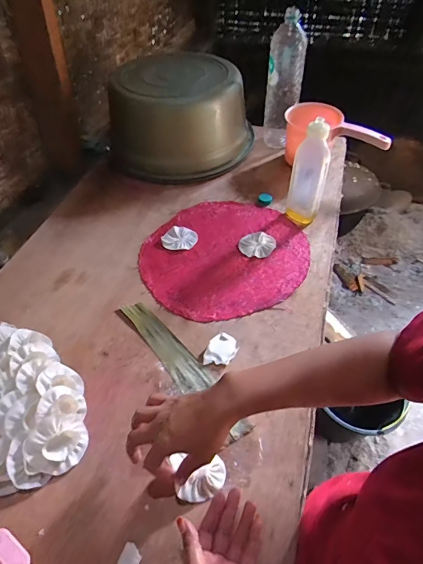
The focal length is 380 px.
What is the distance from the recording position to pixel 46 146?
41.84 inches

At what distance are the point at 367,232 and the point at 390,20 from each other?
1.01m

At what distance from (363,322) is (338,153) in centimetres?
102.4

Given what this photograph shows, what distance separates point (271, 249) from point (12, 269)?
20.98 inches

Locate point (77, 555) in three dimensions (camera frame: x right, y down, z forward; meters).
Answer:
(-0.159, 0.323, 0.450)

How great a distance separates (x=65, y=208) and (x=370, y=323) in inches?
59.13

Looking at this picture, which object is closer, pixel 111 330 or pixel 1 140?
pixel 111 330

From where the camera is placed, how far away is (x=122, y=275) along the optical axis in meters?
0.78

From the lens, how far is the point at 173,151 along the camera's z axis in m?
0.94

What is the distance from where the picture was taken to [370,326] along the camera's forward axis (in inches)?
71.67

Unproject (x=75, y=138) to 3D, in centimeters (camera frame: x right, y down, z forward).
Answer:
(-40.2, -42.4, 112.5)

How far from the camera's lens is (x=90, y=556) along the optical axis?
450 mm

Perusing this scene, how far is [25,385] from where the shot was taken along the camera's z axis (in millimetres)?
572

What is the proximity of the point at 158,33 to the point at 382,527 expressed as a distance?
1752 millimetres

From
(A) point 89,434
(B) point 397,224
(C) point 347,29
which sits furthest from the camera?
(B) point 397,224

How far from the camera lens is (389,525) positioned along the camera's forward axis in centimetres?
27.3

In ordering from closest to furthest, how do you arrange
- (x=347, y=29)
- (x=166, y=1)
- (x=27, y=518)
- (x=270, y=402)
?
(x=270, y=402), (x=27, y=518), (x=166, y=1), (x=347, y=29)

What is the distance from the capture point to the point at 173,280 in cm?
75.4

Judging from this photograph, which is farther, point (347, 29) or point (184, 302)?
point (347, 29)

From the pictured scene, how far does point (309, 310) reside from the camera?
0.70 meters

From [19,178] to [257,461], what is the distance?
91.9 cm

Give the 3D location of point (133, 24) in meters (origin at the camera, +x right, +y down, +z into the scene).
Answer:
(-0.274, -0.905, 1.336)

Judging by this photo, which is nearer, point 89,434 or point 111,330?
point 89,434
